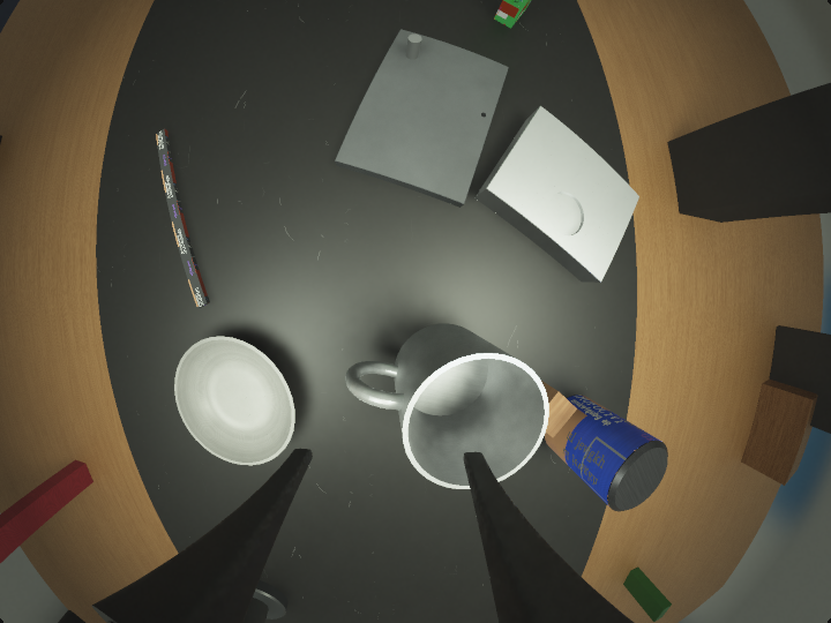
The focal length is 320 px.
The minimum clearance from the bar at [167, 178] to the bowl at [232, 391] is 3.5cm.
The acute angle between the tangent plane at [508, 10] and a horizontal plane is 90°.
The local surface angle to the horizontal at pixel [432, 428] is 90°.
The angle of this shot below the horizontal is 82°.
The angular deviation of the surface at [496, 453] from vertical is 0°.
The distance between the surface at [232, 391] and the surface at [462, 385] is 21.1cm.
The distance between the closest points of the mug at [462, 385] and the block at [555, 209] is 10.0cm.
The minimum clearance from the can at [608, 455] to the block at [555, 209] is 11.5cm.
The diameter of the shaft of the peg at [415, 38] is 1.2cm.
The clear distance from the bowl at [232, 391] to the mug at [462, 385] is 5.9cm.
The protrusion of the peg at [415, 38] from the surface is 2.6cm.
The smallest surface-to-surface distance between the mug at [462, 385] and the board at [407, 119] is 10.1cm.
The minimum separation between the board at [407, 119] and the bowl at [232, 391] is 16.4cm.
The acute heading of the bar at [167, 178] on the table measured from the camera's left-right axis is 69°.
